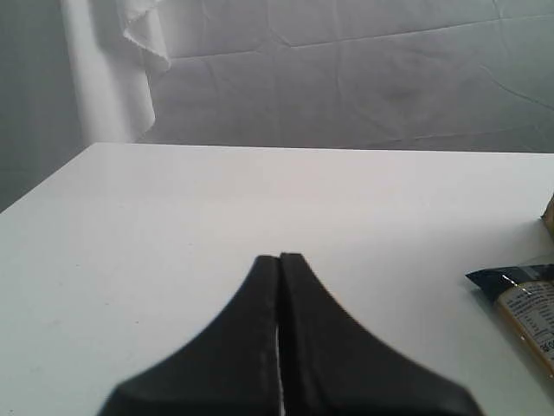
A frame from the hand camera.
What's the distance to pixel (517, 53) from the camera position?
a: 89.0 centimetres b: 40.7 centimetres c: 18.6 centimetres
a
What distance is pixel (389, 134) from the camera at?
a: 187.9 centimetres b: 97.7 centimetres c: 50.8 centimetres
b
How far is pixel (402, 160) located from pixel (517, 53)?
a: 465.5 centimetres b: 217.8 centimetres c: 101.9 centimetres d: 47.7 centimetres
d
the depth at pixel (80, 321)?
a: 37.1 centimetres b: 81.4 centimetres c: 16.9 centimetres
a
Pixel (267, 279) vs pixel (467, 95), which is nearer the lens?
a: pixel (467, 95) b: pixel (267, 279)
b
What's the additional depth of pixel (335, 47) compared with pixel (402, 160)?
a: 27.8 centimetres b: 19.4 centimetres c: 13.5 centimetres
a
